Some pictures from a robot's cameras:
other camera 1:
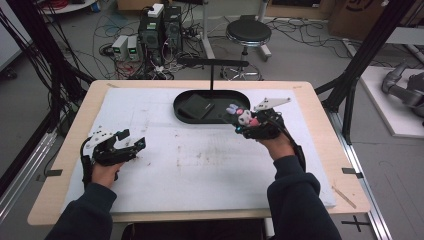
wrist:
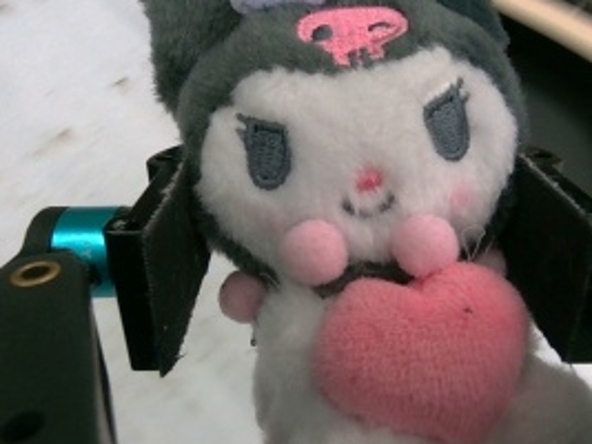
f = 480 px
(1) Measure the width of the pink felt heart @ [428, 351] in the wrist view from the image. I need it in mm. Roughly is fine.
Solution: ~31 mm
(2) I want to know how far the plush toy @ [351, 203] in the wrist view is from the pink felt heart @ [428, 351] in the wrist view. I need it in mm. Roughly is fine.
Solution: ~27 mm
